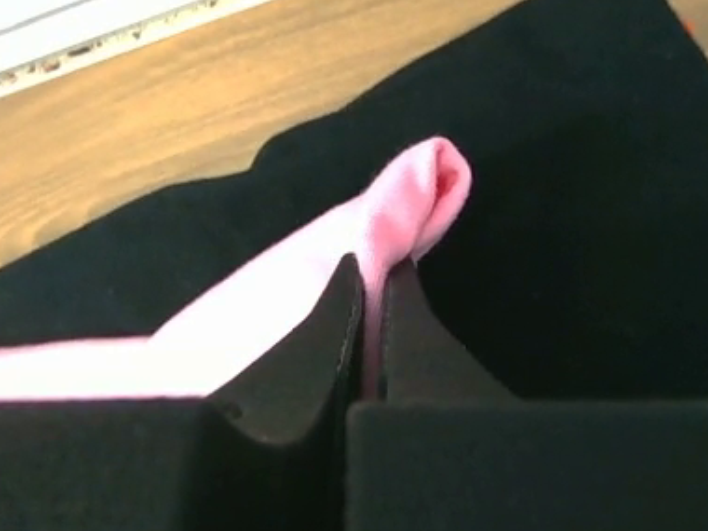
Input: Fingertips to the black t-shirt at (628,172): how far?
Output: It's 6.8 centimeters.
